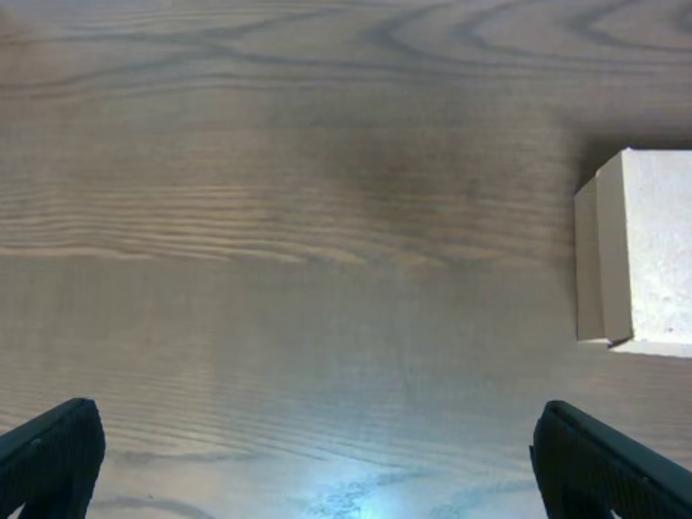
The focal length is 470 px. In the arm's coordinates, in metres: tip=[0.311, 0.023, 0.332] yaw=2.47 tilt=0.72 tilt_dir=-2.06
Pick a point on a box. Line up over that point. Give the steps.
Box: pixel (673, 206)
Going straight down, the gripper lands at: (371, 389)
Error right in the image ≈ 0.213 m
Error up in the image ≈ 0.124 m
Image right, in the arm's axes = (cos(yaw), sin(yaw)) = (cos(2.47), sin(2.47)) = (-0.783, 0.622)
Image up, in the arm's axes = (-sin(yaw), cos(yaw)) = (-0.622, -0.783)
Move = error right × image right + error up × image up = 0.213 × (-0.783, 0.622) + 0.124 × (-0.622, -0.783) = (-0.244, 0.035) m
Target = tip + move = (0.311, 0.023) + (-0.244, 0.035) = (0.067, 0.058) m
Distance to move = √((-0.244)² + 0.035²) = 0.246 m
Already lined up (within 0.02 m)? 0.246 ≥ 0.02, so no
